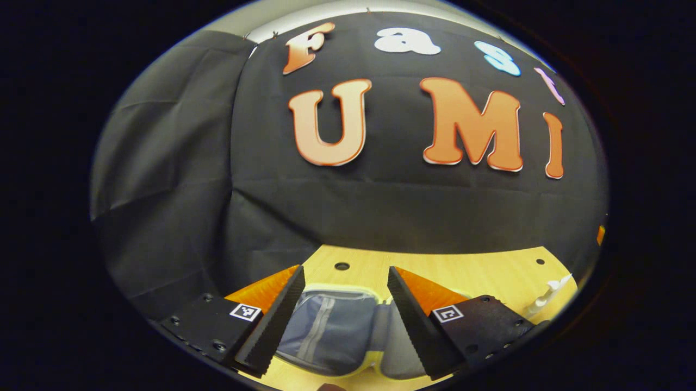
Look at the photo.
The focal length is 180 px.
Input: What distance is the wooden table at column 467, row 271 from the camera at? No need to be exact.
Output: About 18 in.
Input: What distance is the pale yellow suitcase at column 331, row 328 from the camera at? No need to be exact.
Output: About 10 in.
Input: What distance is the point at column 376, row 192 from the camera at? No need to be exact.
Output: About 22 in.
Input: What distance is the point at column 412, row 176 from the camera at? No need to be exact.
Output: About 20 in.
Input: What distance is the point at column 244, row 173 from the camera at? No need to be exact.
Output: About 27 in.
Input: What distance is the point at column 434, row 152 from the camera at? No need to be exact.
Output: About 18 in.
